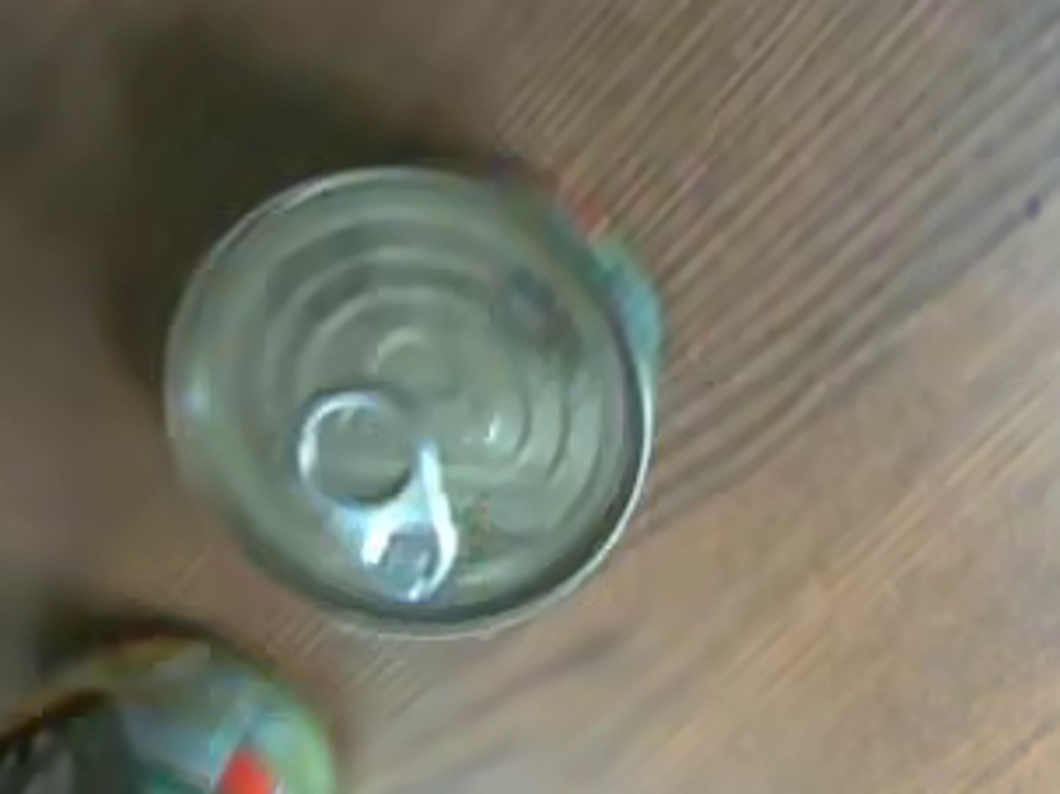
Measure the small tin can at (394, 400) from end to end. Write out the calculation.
Actual size ~ 7.6 cm
Endpoints: (166, 400), (652, 400)
Apparent size = 652 - 166 = 486 px
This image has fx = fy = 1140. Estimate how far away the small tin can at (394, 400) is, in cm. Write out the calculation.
Depth = focal length * actual size / apparent size = 1140 * 7.6 / 486 = 17.8 cm
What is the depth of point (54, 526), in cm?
22.3
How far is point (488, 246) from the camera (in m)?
0.170
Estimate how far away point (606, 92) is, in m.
0.195
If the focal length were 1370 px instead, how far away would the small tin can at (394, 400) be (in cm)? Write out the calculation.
Depth = focal length * actual size / apparent size = 1370 * 7.6 / 486 = 21.4 cm
